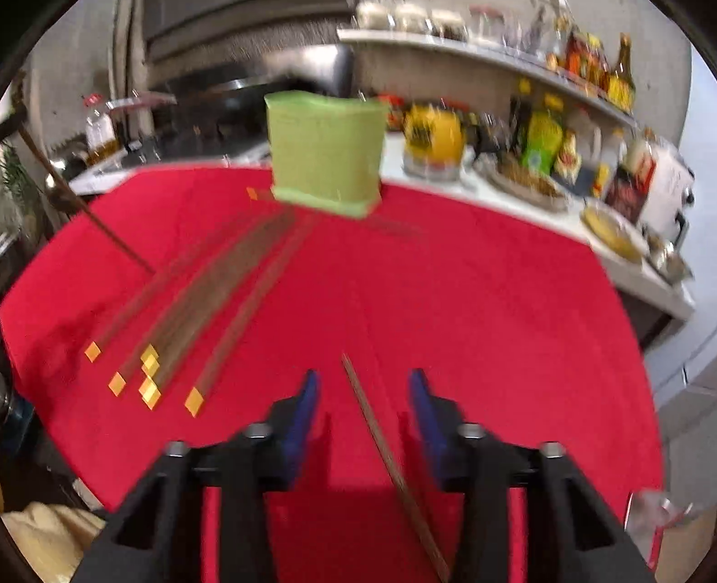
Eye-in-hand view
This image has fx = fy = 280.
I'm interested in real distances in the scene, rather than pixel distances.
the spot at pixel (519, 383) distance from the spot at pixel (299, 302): 186 millimetres.
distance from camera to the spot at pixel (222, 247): 273 millimetres.
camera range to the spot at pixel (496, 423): 158 millimetres.
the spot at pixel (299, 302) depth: 225 millimetres.
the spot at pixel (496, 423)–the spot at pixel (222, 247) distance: 297 millimetres.
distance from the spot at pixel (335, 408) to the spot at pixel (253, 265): 156 millimetres.
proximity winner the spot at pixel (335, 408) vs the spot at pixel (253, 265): The spot at pixel (335, 408).
